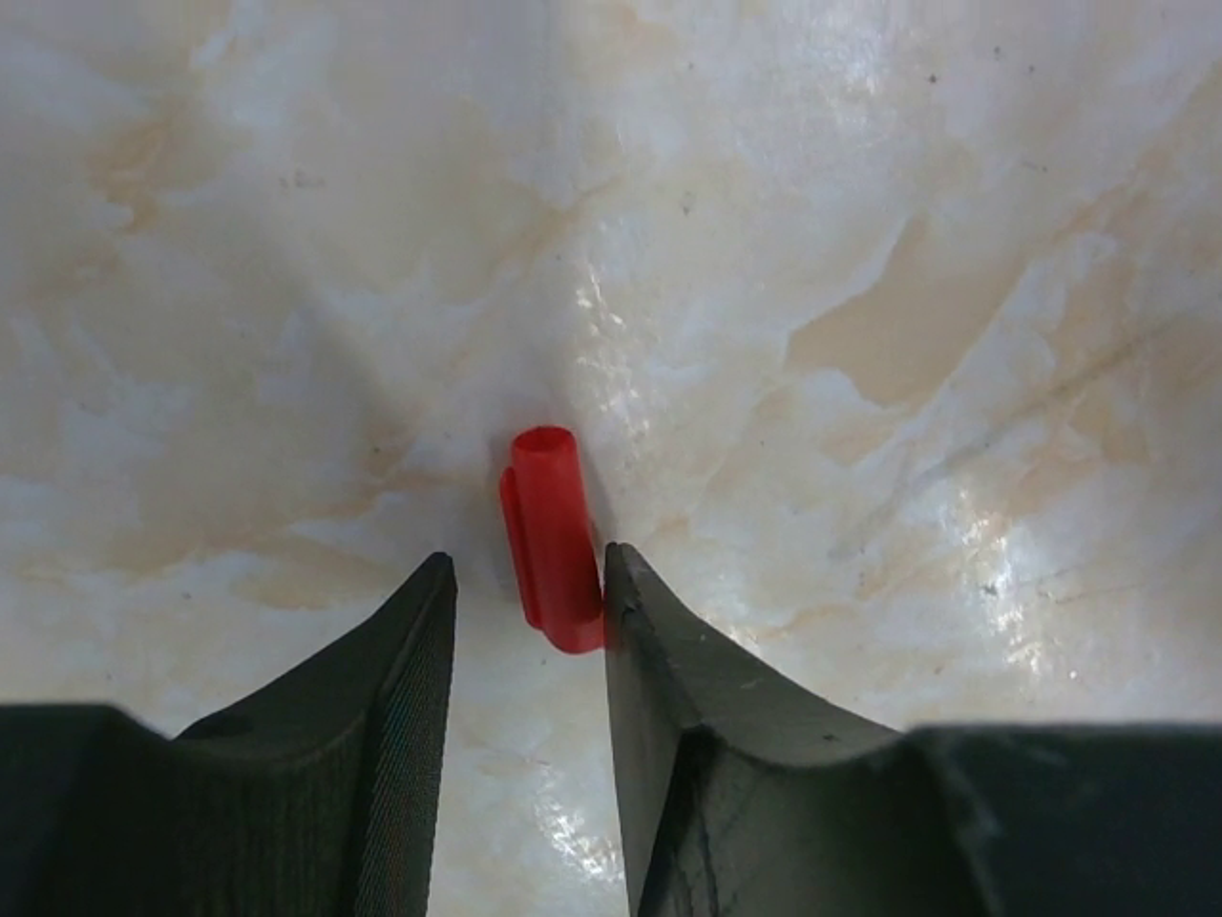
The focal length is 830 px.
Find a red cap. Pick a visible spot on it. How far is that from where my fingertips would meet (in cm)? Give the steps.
Where the fingertips would meet: pixel (528, 566), depth: about 14.9 cm
Red cap: pixel (541, 482), depth: about 13.8 cm
Forward = object depth - fingertip depth = 13.8 - 14.9 = -1.1 cm
Right of the fingertips: about 0.2 cm
Down from the fingertips: about -1.5 cm
Total distance = sqrt(forward^2 + right^2 + down^2) = sqrt((-1.1)^2 + 0.2^2 + (-1.5)^2) = 1.9 cm
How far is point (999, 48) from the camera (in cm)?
12.2
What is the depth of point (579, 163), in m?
0.123
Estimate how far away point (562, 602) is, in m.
0.148
